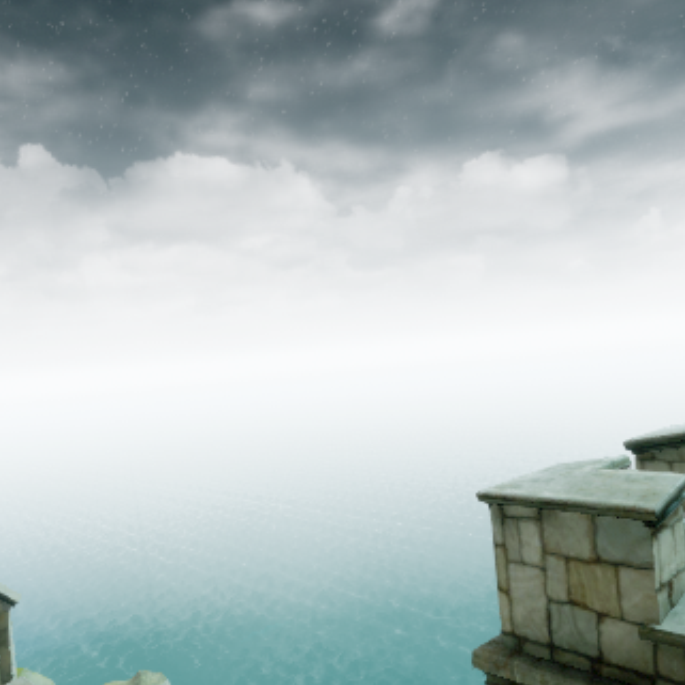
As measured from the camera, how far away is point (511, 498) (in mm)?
5289

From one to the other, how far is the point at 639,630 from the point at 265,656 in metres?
68.9

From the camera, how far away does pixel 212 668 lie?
2519 inches

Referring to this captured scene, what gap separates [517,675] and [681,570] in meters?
1.41

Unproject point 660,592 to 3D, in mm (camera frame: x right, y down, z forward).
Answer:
(2087, 1676, 4672)

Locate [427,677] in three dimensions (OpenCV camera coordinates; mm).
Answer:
(7363, 30225, 61370)

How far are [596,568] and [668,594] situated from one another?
471 mm

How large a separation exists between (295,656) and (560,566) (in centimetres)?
6887

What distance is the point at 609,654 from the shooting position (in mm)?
4870

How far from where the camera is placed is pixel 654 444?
25.7 feet

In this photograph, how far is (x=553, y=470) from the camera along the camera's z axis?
19.3 feet

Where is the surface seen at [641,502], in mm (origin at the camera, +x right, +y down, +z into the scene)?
(1971, 1088, 4700)

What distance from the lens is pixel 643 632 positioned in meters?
4.64

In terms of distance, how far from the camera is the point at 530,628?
5.29 metres

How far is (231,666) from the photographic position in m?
64.7

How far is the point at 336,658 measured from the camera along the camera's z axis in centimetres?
6808
